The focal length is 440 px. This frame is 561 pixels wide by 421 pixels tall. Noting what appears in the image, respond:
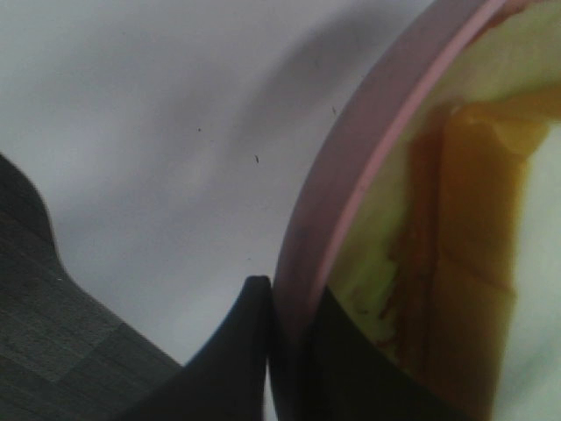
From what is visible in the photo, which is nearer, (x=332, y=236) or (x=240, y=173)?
(x=332, y=236)

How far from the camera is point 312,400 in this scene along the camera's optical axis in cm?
8.2

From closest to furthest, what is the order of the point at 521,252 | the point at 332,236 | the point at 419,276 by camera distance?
the point at 332,236 < the point at 521,252 < the point at 419,276

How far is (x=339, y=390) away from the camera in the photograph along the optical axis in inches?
2.62

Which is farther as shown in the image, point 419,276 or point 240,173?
point 240,173

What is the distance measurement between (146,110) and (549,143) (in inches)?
6.42

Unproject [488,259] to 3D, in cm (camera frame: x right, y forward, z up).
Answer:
(4.9, 10.4, -1.6)

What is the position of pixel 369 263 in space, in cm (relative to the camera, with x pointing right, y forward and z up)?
(2.4, 11.6, -1.9)

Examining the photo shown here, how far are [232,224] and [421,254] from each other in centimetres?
14.0

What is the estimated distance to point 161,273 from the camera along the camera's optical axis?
23.5 cm

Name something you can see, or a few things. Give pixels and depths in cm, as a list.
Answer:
- pink plate (368,158): 7.6 cm

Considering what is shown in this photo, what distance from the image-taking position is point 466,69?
100mm

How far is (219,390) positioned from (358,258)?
0.184 feet

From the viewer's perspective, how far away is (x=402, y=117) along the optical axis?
2.97 inches

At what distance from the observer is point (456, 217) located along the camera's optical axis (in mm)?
109

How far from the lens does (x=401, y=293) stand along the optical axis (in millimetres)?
126

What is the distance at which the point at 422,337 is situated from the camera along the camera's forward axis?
0.423 ft

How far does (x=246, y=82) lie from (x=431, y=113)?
13.3 cm
